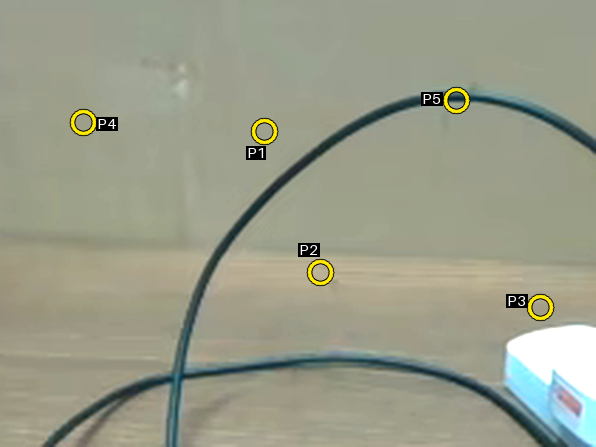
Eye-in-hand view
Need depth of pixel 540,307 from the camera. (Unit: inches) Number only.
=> 22.0
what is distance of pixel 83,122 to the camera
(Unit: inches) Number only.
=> 25.1
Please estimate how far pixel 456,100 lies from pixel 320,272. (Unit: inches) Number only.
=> 5.6
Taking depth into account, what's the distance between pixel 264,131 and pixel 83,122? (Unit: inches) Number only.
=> 4.9
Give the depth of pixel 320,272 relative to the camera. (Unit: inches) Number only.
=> 24.0
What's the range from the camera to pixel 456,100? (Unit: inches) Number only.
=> 23.3
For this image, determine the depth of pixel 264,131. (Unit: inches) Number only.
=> 24.4
